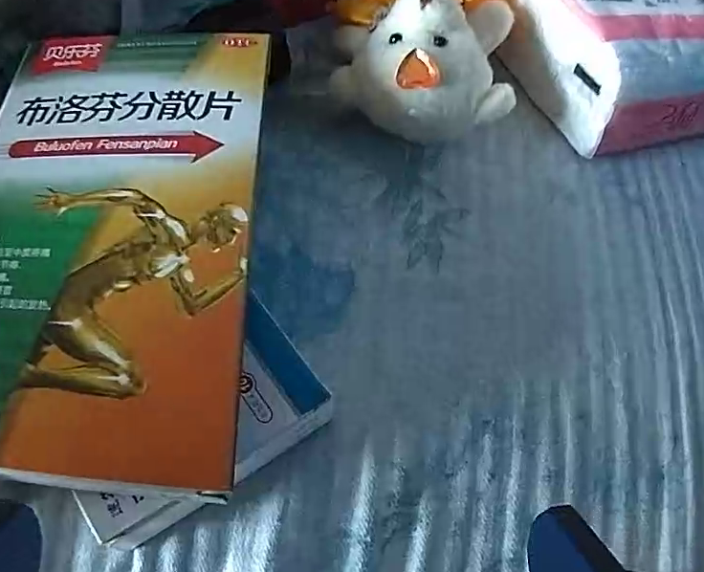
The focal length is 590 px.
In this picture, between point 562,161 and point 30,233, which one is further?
point 562,161

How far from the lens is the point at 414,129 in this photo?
21.8cm

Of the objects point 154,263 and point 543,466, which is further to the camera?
point 543,466

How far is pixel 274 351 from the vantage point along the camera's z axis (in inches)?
6.99

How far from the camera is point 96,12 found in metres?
0.188

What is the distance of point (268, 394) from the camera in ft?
0.558

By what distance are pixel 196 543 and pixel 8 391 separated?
3.01 inches

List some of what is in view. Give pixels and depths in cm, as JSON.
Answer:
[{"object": "flat box", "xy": [280, 399], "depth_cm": 17.0}, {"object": "green-and-orange medicine box", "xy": [99, 264], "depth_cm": 13.9}]

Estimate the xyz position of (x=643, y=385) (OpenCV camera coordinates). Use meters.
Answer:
(0.108, 0.034, 0.195)

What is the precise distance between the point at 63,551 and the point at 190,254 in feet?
0.346

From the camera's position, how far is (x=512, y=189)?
9.49 inches

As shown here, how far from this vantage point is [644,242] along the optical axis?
23.0 cm

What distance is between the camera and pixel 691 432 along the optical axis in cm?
18.5

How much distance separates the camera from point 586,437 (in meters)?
0.185

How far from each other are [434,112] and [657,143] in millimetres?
132

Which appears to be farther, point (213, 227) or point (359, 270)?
point (359, 270)

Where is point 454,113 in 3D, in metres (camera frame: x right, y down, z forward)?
(0.039, -0.064, 0.211)

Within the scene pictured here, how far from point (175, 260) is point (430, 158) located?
14.0 cm
